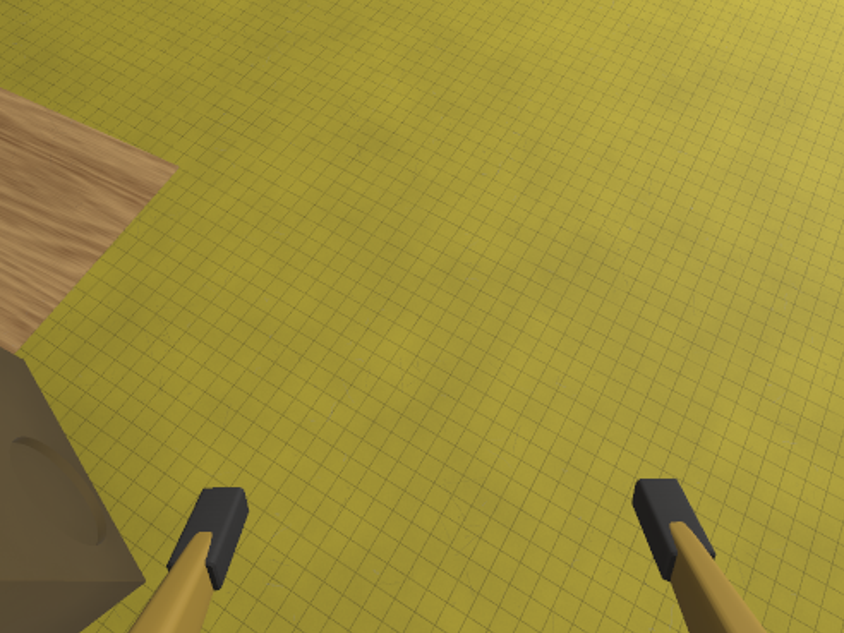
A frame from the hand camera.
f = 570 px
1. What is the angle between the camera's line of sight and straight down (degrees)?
Around 25°
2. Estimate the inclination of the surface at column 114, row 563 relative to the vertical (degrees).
Around 0°
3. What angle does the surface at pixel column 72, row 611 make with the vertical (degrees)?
Around 0°
